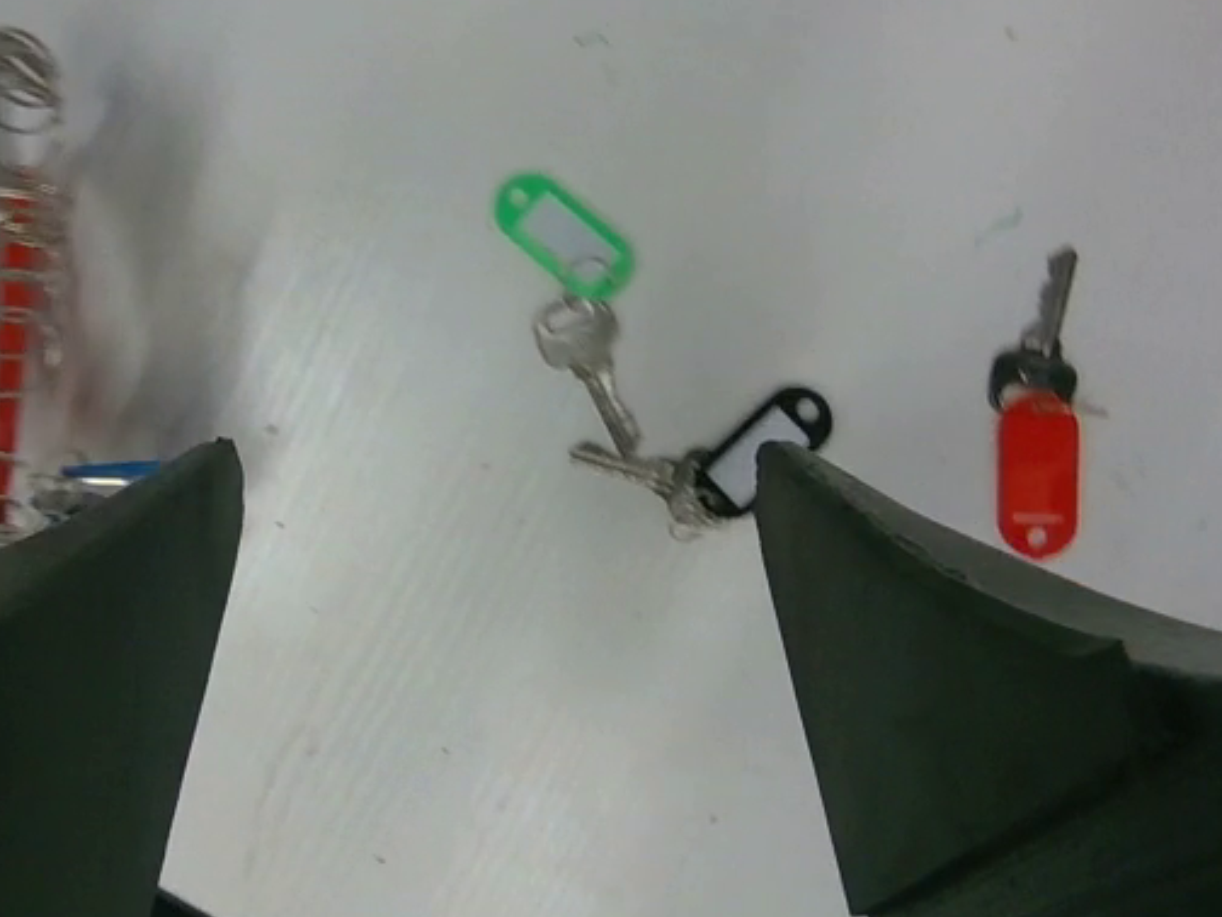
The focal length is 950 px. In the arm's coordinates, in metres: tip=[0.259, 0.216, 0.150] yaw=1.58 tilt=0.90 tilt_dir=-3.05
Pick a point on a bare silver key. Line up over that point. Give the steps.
Bare silver key: at (1038, 338)
Where the gripper would land: (548, 410)
Error right in the image: about 0.147 m
Error up in the image: about 0.022 m
Image right, in the arm's axes = (cos(yaw), sin(yaw)) = (cos(1.58), sin(1.58)) = (-0.009, 1.000)
Image up, in the arm's axes = (-sin(yaw), cos(yaw)) = (-1.000, -0.009)
Move = error right * image right + error up * image up = 0.147 * (-0.009, 1.000) + 0.022 * (-1.000, -0.009) = (-0.023, 0.147) m
Goal = tip + move = (0.259, 0.216) + (-0.023, 0.147) = (0.236, 0.363) m
Distance to move = sqrt((-0.023)^2 + 0.147^2) = 0.149 m
Lined up before the move (within 0.02 m)? 0.149 >= 0.02, so no
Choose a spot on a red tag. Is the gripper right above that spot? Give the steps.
Red tag: at (1038, 428)
Where the gripper would land: (548, 410)
Error right in the image: about 0.146 m
Error up in the image: about -0.005 m
Image right, in the arm's axes = (cos(yaw), sin(yaw)) = (cos(1.58), sin(1.58)) = (-0.009, 1.000)
Image up, in the arm's axes = (-sin(yaw), cos(yaw)) = (-1.000, -0.009)
Move = error right * image right + error up * image up = 0.146 * (-0.009, 1.000) + (-0.005) * (-1.000, -0.009) = (0.004, 0.146) m
Goal = tip + move = (0.259, 0.216) + (0.004, 0.146) = (0.263, 0.362) m
Distance to move = sqrt(0.004^2 + 0.146^2) = 0.146 m
Lined up (within 0.02 m)? 0.146 >= 0.02, so no
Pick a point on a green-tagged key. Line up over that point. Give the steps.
Green-tagged key: at (539, 214)
Where the gripper would land: (548, 410)
Error right in the image: about -0.002 m
Error up in the image: about 0.060 m
Image right, in the arm's axes = (cos(yaw), sin(yaw)) = (cos(1.58), sin(1.58)) = (-0.009, 1.000)
Image up, in the arm's axes = (-sin(yaw), cos(yaw)) = (-1.000, -0.009)
Move = error right * image right + error up * image up = -0.002 * (-0.009, 1.000) + 0.060 * (-1.000, -0.009) = (-0.060, -0.003) m
Goal = tip + move = (0.259, 0.216) + (-0.060, -0.003) = (0.199, 0.213) m
Distance to move = sqrt((-0.060)^2 + (-0.003)^2) = 0.060 m
Lined up before the move (within 0.02 m)? 0.060 >= 0.02, so no
